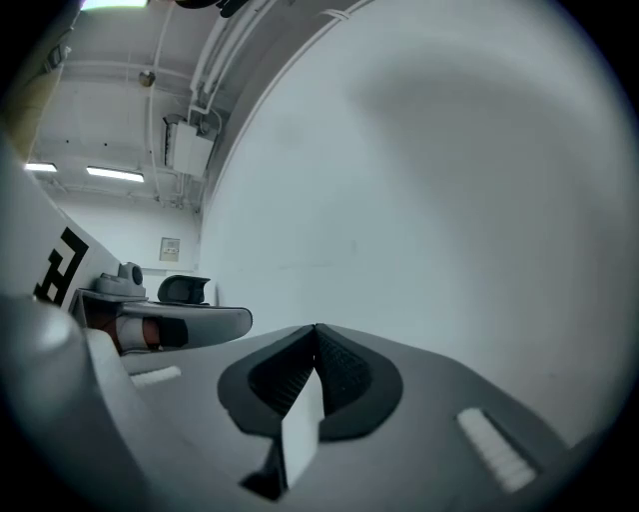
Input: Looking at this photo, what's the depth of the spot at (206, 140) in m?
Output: 1.32
